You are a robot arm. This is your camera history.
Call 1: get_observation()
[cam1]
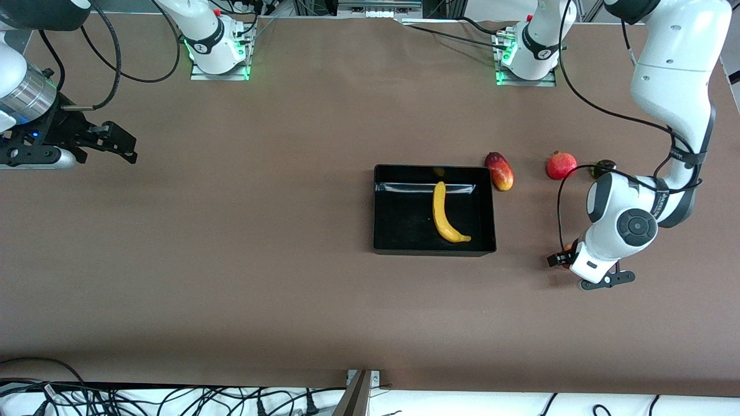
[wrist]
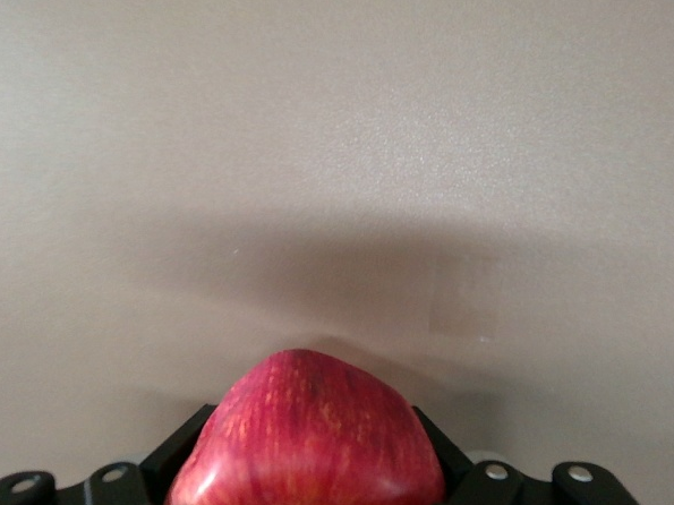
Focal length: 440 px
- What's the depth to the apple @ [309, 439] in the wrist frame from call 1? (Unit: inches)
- about 3.5 inches
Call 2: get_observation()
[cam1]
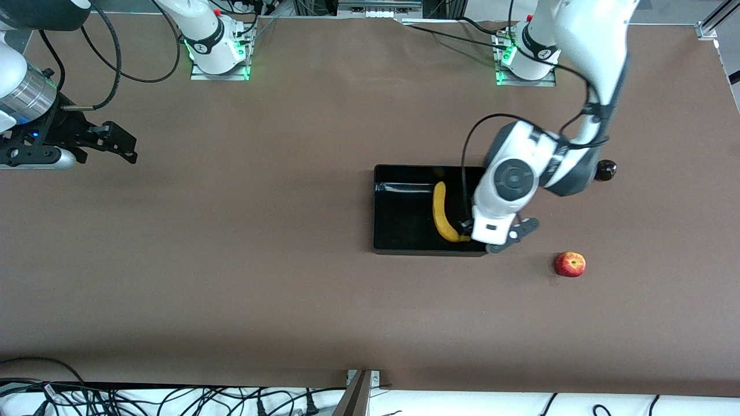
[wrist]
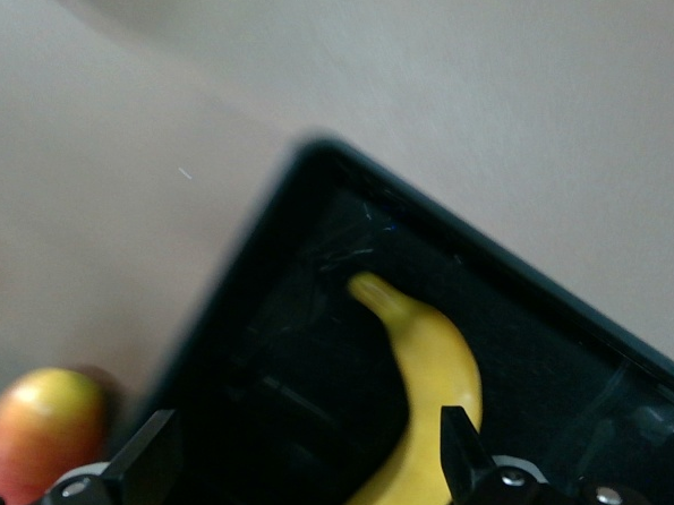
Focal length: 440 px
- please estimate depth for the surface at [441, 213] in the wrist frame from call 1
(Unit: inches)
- about 5.9 inches
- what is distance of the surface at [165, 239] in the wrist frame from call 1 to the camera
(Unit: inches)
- about 6.5 inches
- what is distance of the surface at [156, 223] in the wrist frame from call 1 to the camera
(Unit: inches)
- about 6.5 inches
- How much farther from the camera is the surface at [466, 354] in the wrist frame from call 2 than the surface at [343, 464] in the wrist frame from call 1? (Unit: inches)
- 5.4 inches
